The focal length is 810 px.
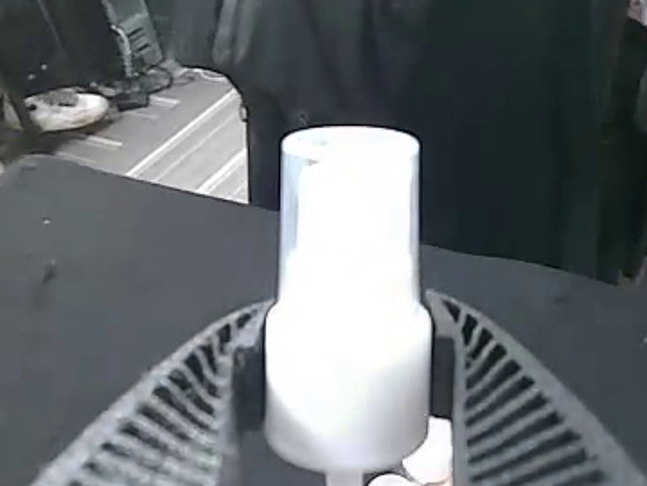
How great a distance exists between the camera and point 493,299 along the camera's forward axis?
1.700ft

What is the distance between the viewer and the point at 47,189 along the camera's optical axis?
0.725 m

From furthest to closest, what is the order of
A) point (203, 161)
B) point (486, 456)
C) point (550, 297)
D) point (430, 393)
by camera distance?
point (203, 161)
point (550, 297)
point (430, 393)
point (486, 456)

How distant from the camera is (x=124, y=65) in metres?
2.524

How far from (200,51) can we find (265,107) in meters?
0.079

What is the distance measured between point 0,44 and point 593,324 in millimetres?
1998

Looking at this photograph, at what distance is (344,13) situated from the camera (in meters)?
0.636

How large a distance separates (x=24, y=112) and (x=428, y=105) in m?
1.823

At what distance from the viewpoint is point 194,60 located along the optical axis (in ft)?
2.440

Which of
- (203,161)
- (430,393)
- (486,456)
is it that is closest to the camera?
(486,456)

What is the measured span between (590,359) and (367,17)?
1.045ft

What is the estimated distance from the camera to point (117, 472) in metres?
0.095

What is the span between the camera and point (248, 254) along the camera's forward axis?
0.607 meters

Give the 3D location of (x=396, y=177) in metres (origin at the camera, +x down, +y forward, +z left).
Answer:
(-0.010, 0.119, -0.011)

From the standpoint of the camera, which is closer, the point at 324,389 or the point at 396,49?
the point at 324,389

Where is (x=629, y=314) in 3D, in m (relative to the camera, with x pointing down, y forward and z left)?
(0.043, 0.485, -0.185)

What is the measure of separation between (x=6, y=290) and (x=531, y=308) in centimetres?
38.7

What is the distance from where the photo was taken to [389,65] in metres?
0.647

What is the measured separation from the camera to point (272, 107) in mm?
723

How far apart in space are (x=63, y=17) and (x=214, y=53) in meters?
1.843

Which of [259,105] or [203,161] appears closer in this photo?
[259,105]

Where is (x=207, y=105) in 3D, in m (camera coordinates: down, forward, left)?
(-0.382, 2.267, 0.322)

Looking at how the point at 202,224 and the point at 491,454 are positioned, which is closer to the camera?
the point at 491,454
